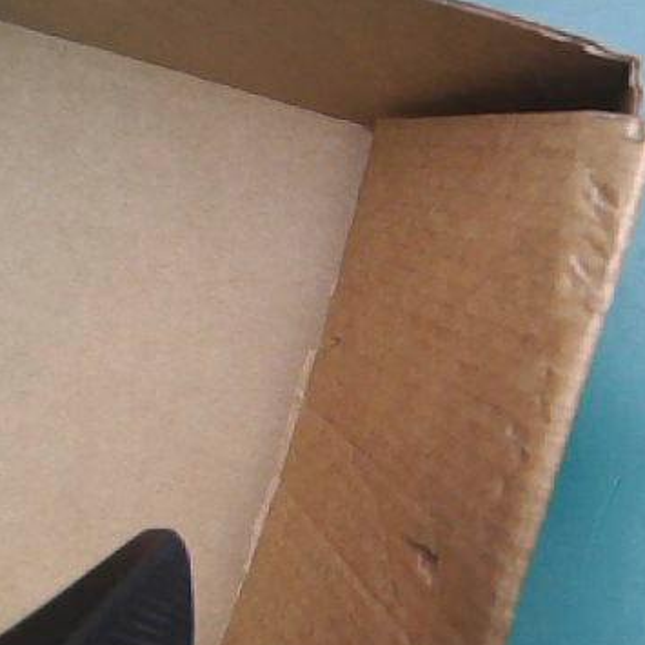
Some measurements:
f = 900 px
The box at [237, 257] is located 15.0 cm from the end effector's fingertips.
